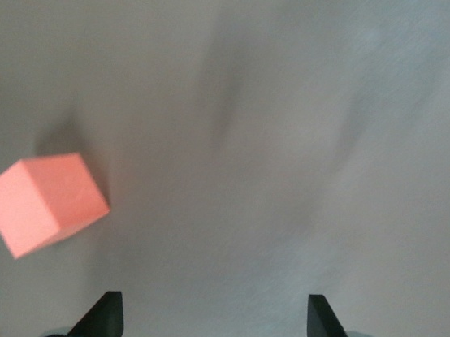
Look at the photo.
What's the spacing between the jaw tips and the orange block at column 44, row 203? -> 167 mm
